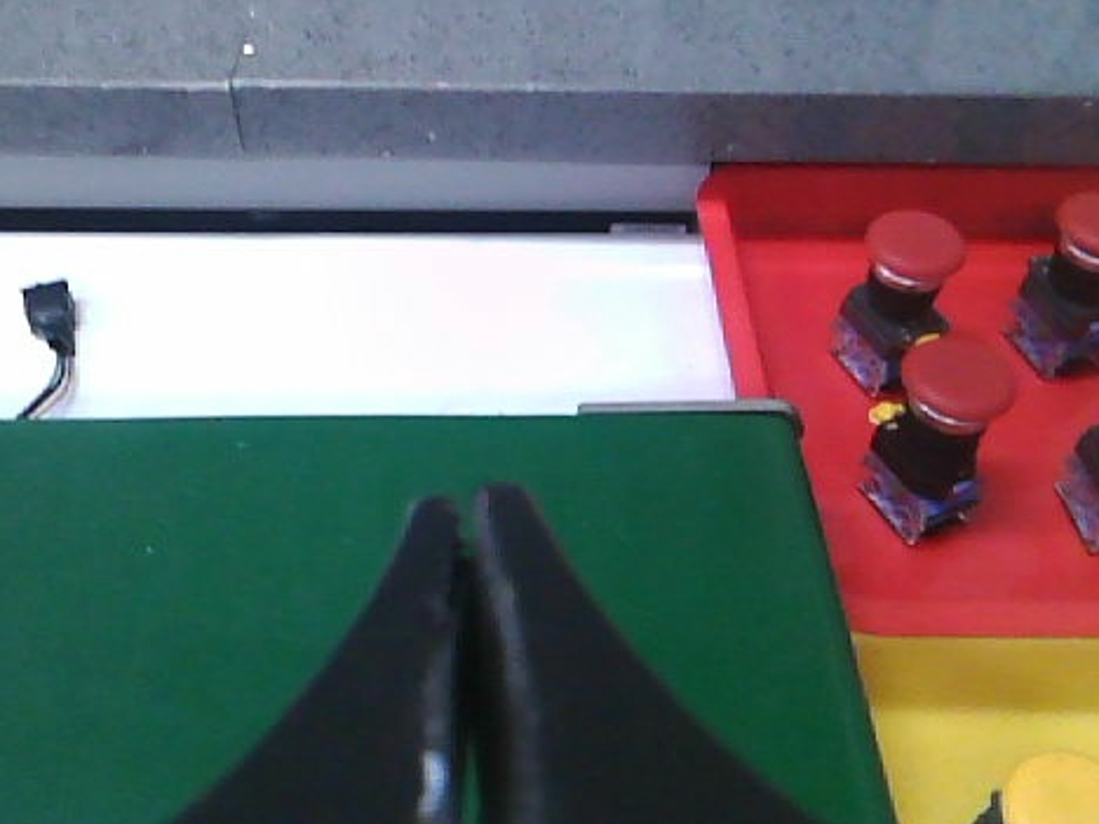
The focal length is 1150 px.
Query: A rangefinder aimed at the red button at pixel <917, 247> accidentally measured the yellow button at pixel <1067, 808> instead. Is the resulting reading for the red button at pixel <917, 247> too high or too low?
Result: Too low
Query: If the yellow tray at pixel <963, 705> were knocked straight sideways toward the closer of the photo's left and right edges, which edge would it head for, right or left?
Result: Right
